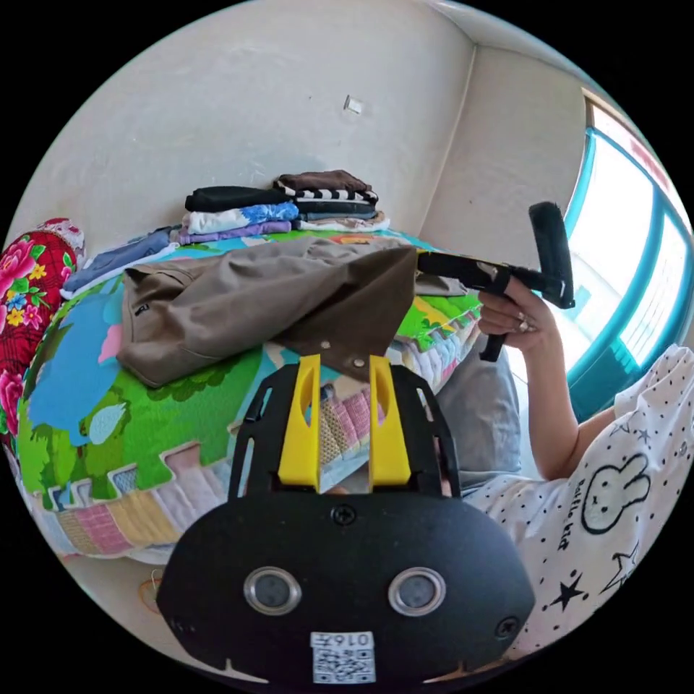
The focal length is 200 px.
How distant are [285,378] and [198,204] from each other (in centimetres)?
66.0

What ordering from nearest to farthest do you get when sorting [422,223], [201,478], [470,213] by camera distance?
[201,478] → [470,213] → [422,223]

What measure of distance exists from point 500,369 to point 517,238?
1.36 meters

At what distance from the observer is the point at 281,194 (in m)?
0.52

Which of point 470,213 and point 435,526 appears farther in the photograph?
point 470,213

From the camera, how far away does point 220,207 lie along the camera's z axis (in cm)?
43.3

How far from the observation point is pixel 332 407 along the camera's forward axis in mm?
222

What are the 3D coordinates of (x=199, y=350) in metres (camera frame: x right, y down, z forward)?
(-0.150, -0.004, 0.171)

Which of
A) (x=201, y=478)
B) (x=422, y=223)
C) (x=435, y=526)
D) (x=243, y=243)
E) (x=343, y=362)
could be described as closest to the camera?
(x=435, y=526)

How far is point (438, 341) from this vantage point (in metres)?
0.32

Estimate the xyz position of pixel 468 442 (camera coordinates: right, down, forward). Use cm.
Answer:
(24.9, 18.4, 35.9)

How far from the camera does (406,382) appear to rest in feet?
0.32

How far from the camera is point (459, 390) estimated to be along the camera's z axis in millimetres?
409

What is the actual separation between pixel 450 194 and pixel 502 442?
1.78 meters

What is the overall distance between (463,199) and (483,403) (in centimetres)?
165.0

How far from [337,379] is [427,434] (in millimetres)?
155

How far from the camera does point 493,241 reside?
45.45 inches

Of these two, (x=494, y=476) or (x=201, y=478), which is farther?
(x=494, y=476)

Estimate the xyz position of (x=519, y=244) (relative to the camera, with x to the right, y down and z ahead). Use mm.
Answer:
(1208, -776, 1021)

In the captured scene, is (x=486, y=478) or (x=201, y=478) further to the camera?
(x=486, y=478)

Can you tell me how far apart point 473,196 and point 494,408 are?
1642 mm

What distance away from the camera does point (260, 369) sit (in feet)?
0.68

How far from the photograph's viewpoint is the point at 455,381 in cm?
41.5
